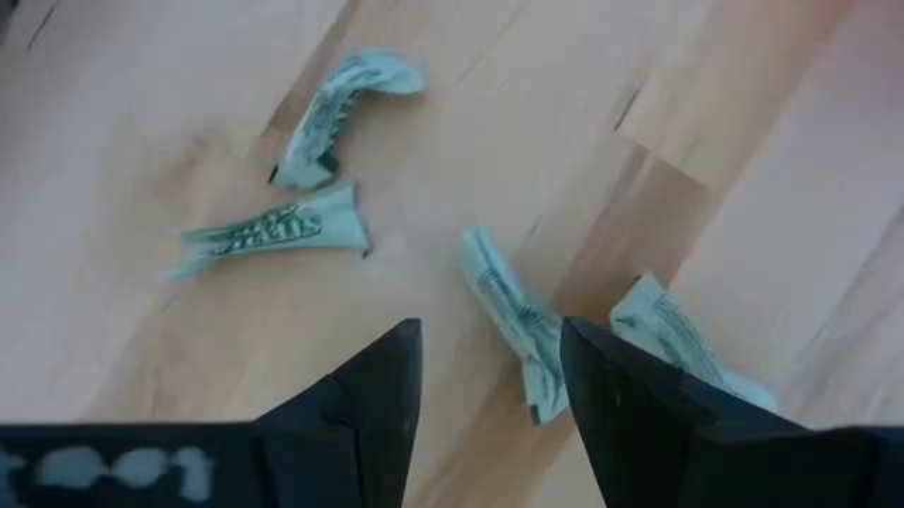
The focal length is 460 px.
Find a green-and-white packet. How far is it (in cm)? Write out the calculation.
Pixel: (372, 69)
Opposite edges: (273, 183), (399, 57)
Apparent span = sqrt((399 - 273)**2 + (183 - 57)**2) = 178 px
Real span ~ 5.5 cm
Depth = focal length * real span / apparent span = 460 * 5.5 / 178 = 14.2 cm
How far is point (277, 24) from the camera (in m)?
0.145
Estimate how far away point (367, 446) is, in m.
0.061
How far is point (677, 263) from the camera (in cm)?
13.6
